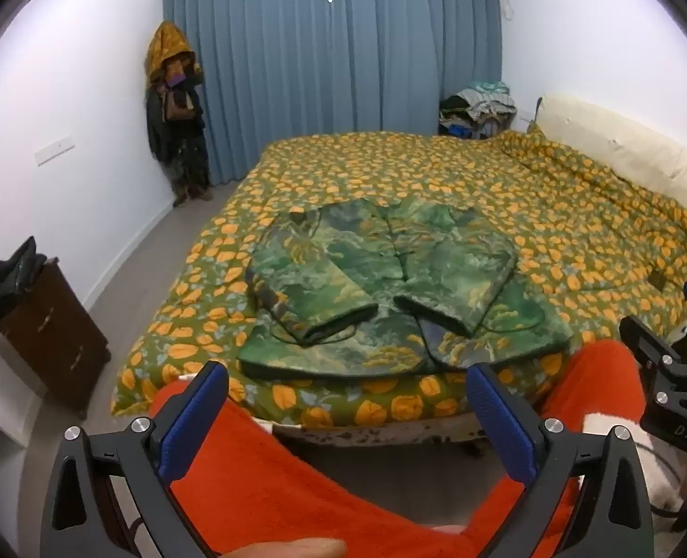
In the actual world, point (x=210, y=321) is how far from point (x=493, y=416)?
about 542mm
Check if point (x=376, y=213) is closer to camera than point (x=190, y=195). (yes/no)
yes
Point (x=287, y=101) and point (x=499, y=119): distance?
about 1985mm
what is distance of point (x=224, y=233) to the camera
about 777mm
How far from the camera would you say point (x=493, y=416) is?
about 83mm
Work out which of point (x=210, y=321) and point (x=499, y=119) is closer to the camera.
point (x=210, y=321)
